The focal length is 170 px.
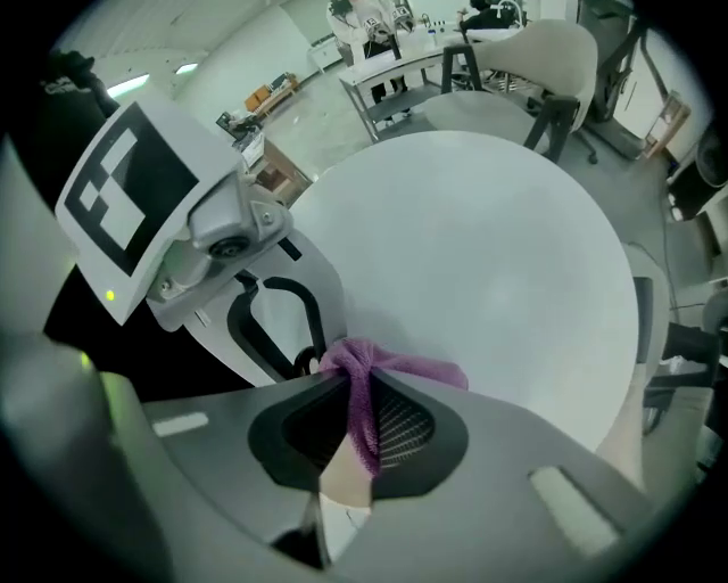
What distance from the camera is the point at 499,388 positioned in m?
0.10

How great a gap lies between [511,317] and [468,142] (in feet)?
0.69

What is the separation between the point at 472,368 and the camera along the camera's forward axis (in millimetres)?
121

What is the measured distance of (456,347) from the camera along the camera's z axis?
12.8 cm

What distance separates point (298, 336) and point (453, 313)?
170 millimetres

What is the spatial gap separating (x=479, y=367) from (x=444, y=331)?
41 millimetres

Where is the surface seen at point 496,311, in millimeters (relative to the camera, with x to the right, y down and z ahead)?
(108, 20, 118)

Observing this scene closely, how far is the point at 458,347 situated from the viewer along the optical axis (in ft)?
0.42

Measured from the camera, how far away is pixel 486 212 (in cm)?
13.6

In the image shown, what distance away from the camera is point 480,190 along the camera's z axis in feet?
0.47

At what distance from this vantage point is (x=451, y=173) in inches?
6.29

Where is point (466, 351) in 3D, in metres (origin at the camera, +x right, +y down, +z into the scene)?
(0.085, 0.053, 0.123)

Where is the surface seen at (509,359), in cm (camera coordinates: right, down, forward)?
(11.5, 5.8, 10.5)

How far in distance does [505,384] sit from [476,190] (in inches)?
7.11

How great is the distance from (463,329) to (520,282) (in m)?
0.06

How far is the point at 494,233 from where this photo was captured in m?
0.13

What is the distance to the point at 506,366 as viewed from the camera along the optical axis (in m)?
0.10
